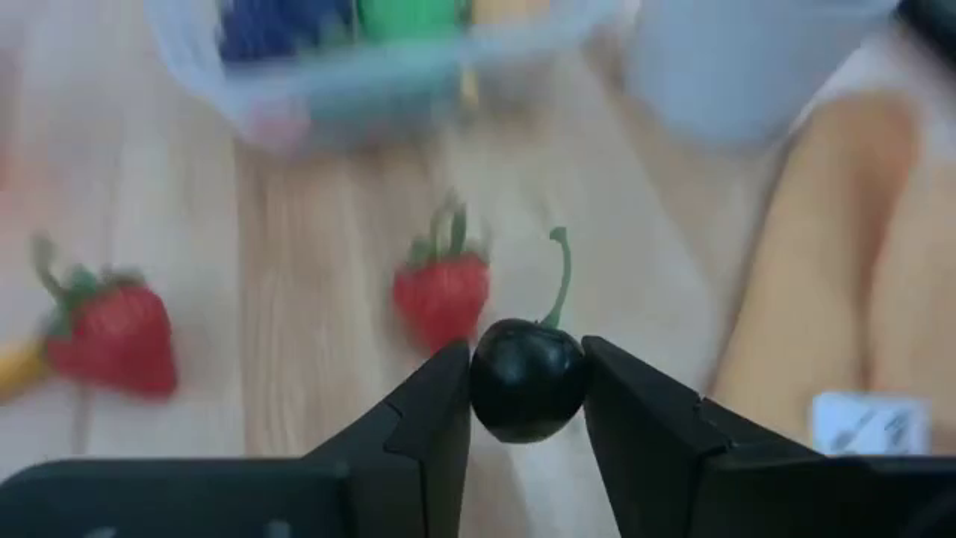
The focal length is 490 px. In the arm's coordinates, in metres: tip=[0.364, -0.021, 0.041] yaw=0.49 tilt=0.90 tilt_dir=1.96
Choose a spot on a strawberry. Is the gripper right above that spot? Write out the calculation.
Strawberry: at (442, 295)
Spot straight below the gripper: (527, 353)
Gap right in the picture: about -0.018 m
Gap up in the picture: about 0.031 m
Picture right, in the arm's axes = (cos(yaw), sin(yaw)) = (cos(0.49), sin(0.49)) = (0.882, 0.471)
Picture up, in the arm's axes = (-sin(yaw), cos(yaw)) = (-0.471, 0.882)
Move = gap right * picture right + gap up * picture up = -0.018 * (0.882, 0.471) + 0.031 * (-0.471, 0.882) = (-0.030, 0.019) m
Goal = tip + move = (0.364, -0.021) + (-0.030, 0.019) = (0.334, -0.002) m
Length of the move = sqrt((-0.030)^2 + 0.019^2) = 0.036 m
Lined up (within 0.02 m)? 0.036 >= 0.02, so no
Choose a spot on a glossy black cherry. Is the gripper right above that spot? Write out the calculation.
Glossy black cherry: at (526, 378)
Spot straight below the gripper: (527, 353)
Gap right in the picture: about -0.002 m
Gap up in the picture: about -0.009 m
Picture right, in the arm's axes = (cos(yaw), sin(yaw)) = (cos(0.49), sin(0.49)) = (0.882, 0.471)
Picture up, in the arm's axes = (-sin(yaw), cos(yaw)) = (-0.471, 0.882)
Move = gap right * picture right + gap up * picture up = -0.002 * (0.882, 0.471) + (-0.009) * (-0.471, 0.882) = (0.002, -0.009) m
Goal = tip + move = (0.364, -0.021) + (0.002, -0.009) = (0.366, -0.030) m
Length of the move = sqrt(0.002^2 + (-0.009)^2) = 0.009 m
Lined up (within 0.02 m)? 0.009 < 0.02, so yes
